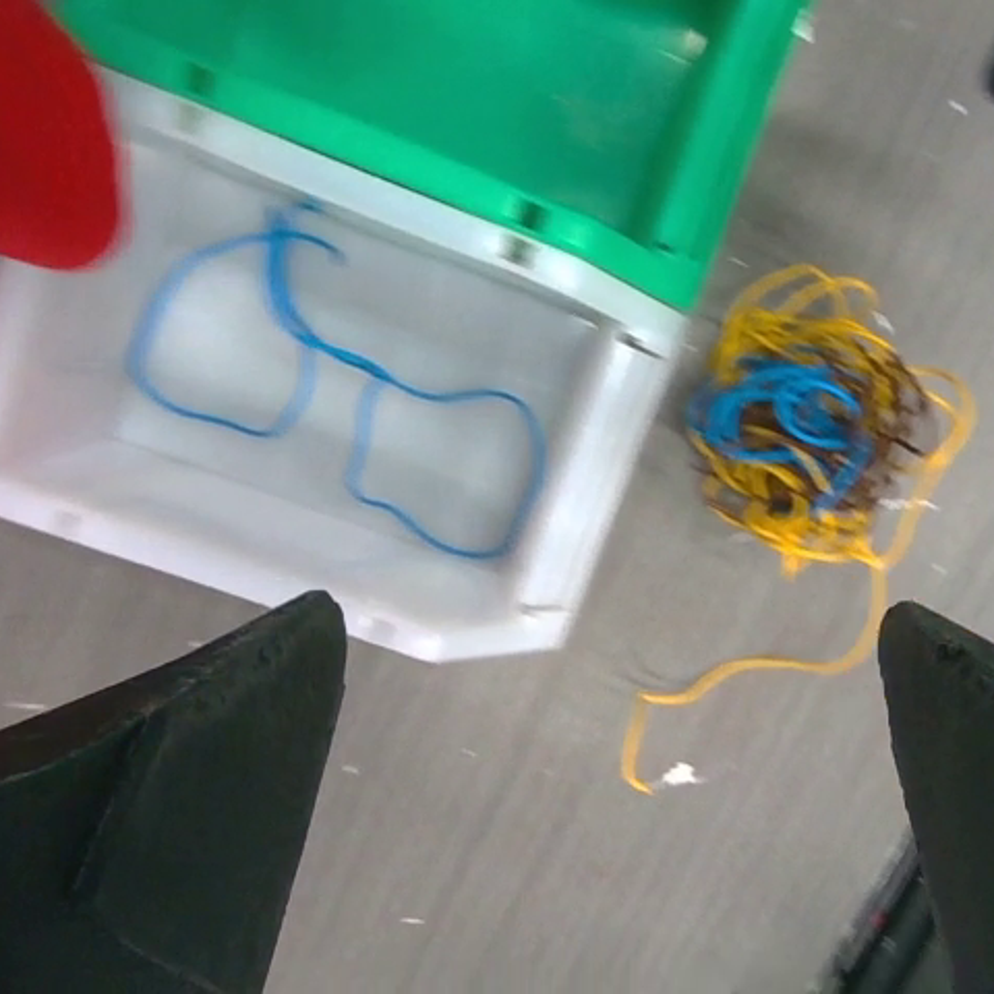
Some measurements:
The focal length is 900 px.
**From the tips of the fingers, how far is it to the white bin at [54, 498]?**
roughly 0.179m

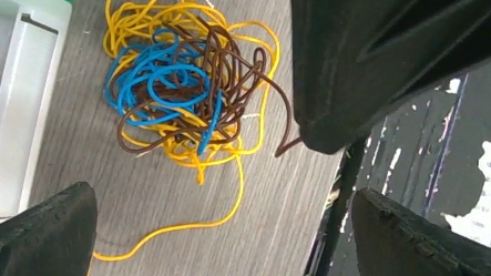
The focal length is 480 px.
**From the tips of the fingers, how far is it to the white bin at [16, 90]?**
roughly 0.120m

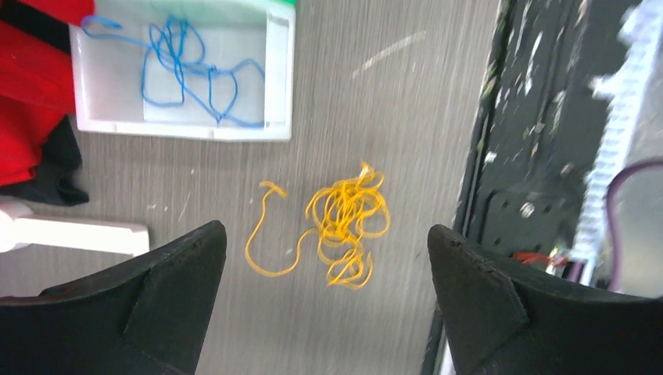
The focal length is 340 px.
**From the tips of the fingers, how far is it to the white bin at [277, 78]?**
roughly 0.202m

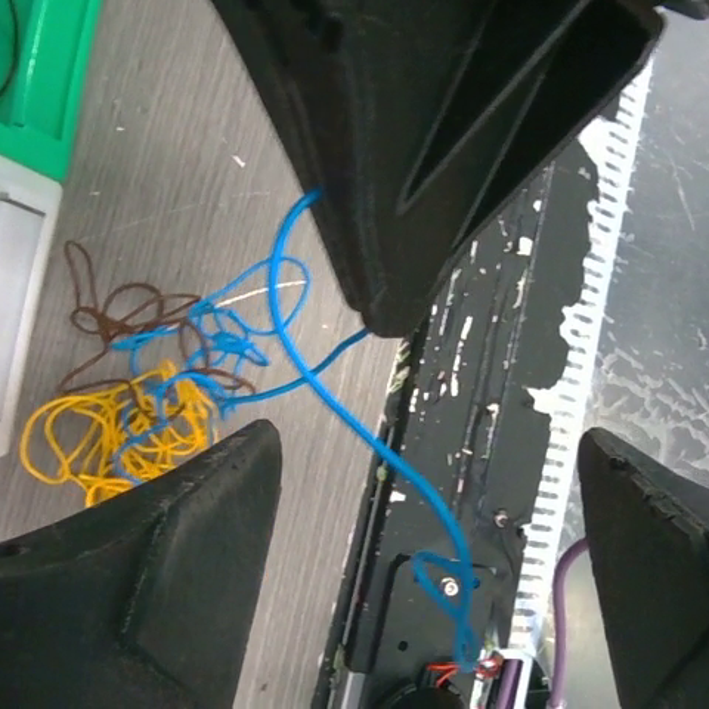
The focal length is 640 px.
**From the tips of the fingers, how far is it to the green bin at [55, 89]?**
roughly 0.238m

